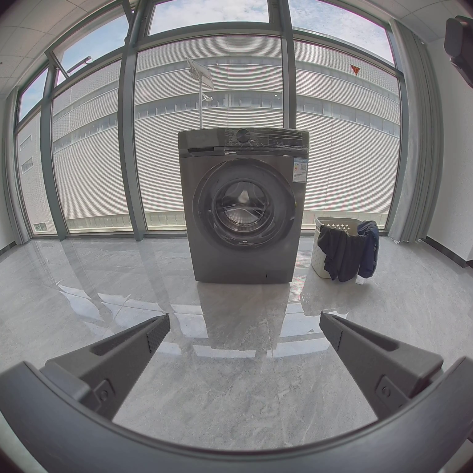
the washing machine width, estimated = 582 mm
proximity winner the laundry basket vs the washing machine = the washing machine
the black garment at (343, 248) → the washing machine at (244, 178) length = 667 mm
